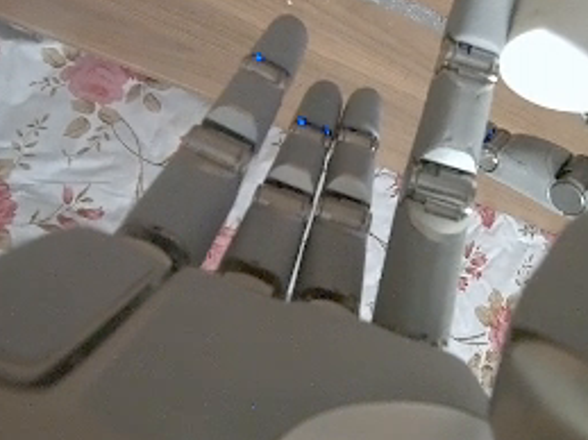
What's the distance to the point at (x=514, y=62) from the camera position? Give it in cm. 13.7 centimeters
The point at (x=409, y=55) closer than 60 centimeters to the lens? Yes
Guess how far the point at (x=491, y=277) is from the lens. Give it in cm. 59.3 centimeters
